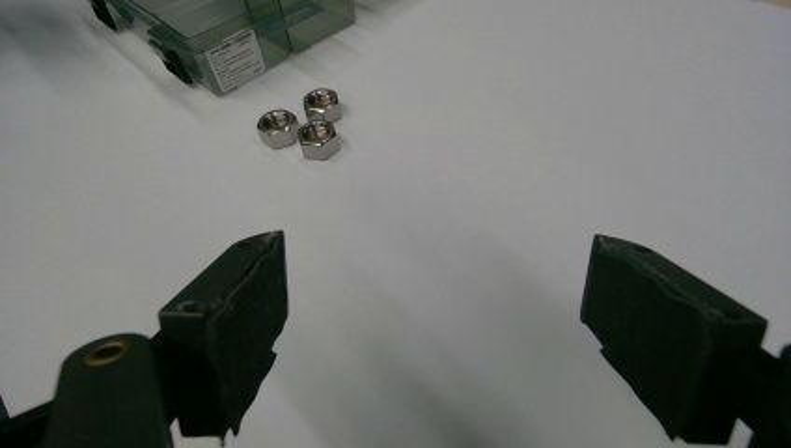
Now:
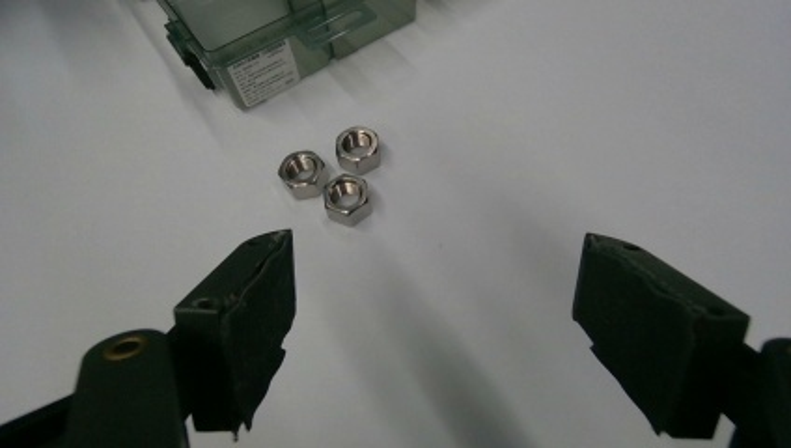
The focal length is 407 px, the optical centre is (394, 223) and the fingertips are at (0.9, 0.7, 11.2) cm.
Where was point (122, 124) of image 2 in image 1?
[108, 120]
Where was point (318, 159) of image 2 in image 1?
[289, 114]
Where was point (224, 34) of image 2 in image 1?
[201, 25]
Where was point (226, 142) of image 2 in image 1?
[207, 120]
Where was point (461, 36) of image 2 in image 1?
[395, 29]
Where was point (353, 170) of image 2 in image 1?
[319, 118]
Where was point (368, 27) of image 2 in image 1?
[316, 18]
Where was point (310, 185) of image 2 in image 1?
[285, 133]
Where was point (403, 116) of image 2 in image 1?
[357, 84]
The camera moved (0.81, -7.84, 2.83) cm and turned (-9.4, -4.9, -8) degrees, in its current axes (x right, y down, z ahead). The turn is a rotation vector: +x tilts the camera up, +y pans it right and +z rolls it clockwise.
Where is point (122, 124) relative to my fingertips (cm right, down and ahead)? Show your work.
Match in image 1: (108, 120)
Lens distortion: small
With the camera's turn undone = (108, 120) rotated by (9.4, 4.9, 8) degrees = (163, 15)
Shift in y = 15 − 124 = -109 px
Pixels from centre = 15 − 223 = -208 px
Depth = (focal length × move down − pixels from centre × move ahead) / shift = (407 × (-7.84) − (-208) × 2.83) / (-109) = (-3190.88 − (-588.64)) / (-109) = -2602.24 / (-109) = 23.9 cm
Right of the camera ≈ -16.2 cm
Down from the camera ≈ -5.9 cm
From the fingertips = (right, down, depth) − fingertips = (-16.2, -5.9, 23.9) − (0.9, 0.7, 11.2) = (-17.1, -6.6, 12.7) cm
Would the fingertips close on that exact spot? no
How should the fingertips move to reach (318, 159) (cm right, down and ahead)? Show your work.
Match in image 1: (289, 114)
Lens distortion: small
With the camera's turn undone = (289, 114) rotated by (9.4, 4.9, 8) degrees = (342, 29)
Shift in y = 29 − 159 = -130 px
Pixels from centre = 29 − 223 = -194 px
Depth = (focal length × move down − pixels from centre × move ahead) / shift = (407 × (-7.84) − (-194) × 2.83) / (-130) = (-3190.88 − (-549.02)) / (-130) = -2641.86 / (-130) = 20.3 cm
Right of the camera = (x − centre x) × depth / focal length = (318 − 394) × 20.3 / 407 = -3.8 cm
Down from the camera = (y − centre y) × depth / focal length = (159 − 223) × 20.3 / 407 = -3.2 cm
From the fingertips = (right, down, depth) − fingertips = (-3.8, -3.2, 20.3) − (0.9, 0.7, 11.2) = (-4.7, -3.9, 9.1) cm
Would the fingertips close on that exact spot? no
